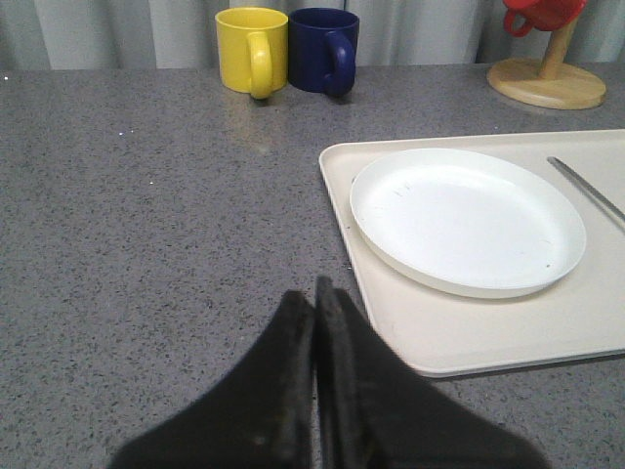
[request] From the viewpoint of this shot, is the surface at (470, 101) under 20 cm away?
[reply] no
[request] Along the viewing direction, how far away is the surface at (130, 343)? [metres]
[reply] 0.300 m
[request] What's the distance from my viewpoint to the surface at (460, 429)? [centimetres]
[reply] 6.4 cm
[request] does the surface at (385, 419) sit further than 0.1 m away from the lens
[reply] no
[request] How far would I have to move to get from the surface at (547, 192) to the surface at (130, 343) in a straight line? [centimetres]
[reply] 35.5 cm
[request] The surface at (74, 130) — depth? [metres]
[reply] 0.509 m
